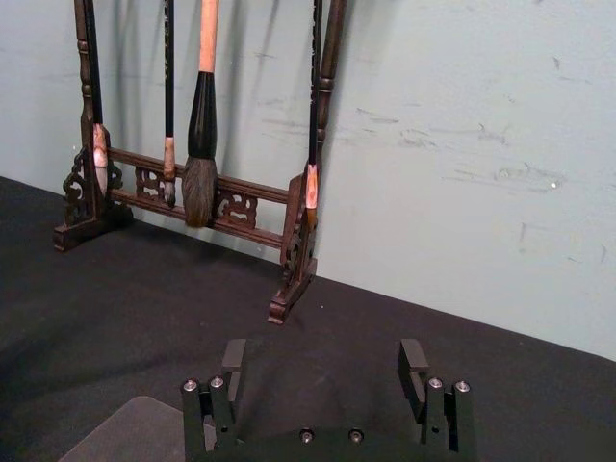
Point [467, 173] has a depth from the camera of 33.1 cm.
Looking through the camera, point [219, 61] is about 38.2 cm away.
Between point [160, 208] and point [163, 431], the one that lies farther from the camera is point [160, 208].
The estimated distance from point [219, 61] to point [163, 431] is 33.2 cm.
